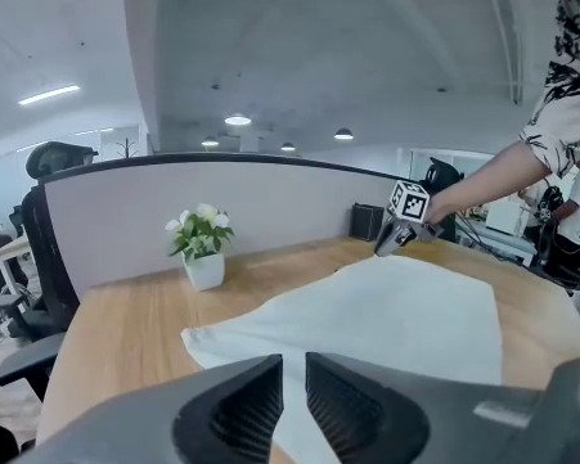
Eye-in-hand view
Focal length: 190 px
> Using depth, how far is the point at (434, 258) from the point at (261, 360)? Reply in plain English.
The estimated distance from the point at (261, 360) to the point at (434, 258) is 635mm.
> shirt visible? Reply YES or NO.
YES.
